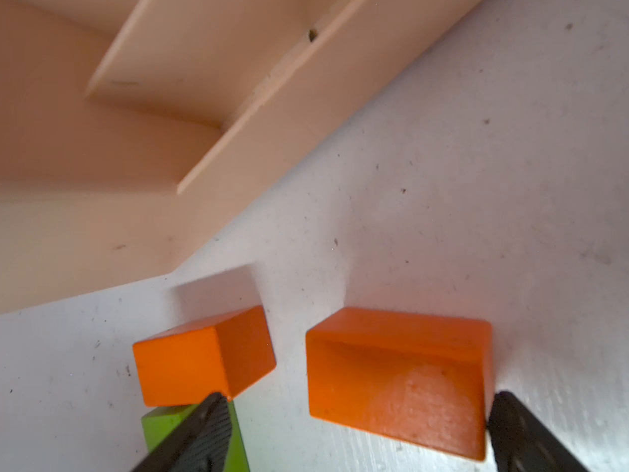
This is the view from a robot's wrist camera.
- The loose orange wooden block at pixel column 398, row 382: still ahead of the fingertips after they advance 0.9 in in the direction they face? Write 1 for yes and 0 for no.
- 0
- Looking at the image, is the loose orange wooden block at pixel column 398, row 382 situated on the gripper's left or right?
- Right, no doubt.
